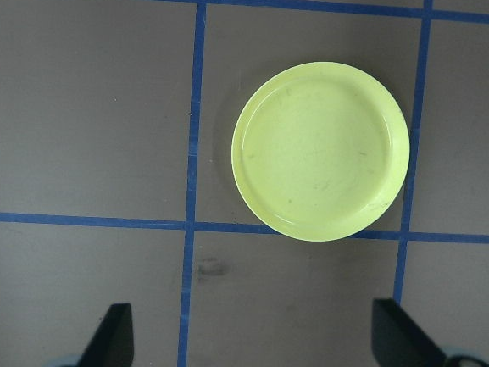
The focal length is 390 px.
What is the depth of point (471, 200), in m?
0.43
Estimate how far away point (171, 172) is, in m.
0.42
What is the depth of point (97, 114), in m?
0.41
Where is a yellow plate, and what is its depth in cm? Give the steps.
Pixel: (319, 152)
Edge pixels: (256, 215), (384, 87)
Size in the image = sqrt((384 - 256)^2 + (215 - 87)^2) = 181 px
Actual size: about 18.7 cm
Distance from the camera = focal length * actual size / size in the image = 390 * 18.7 / 181 = 40.3 cm
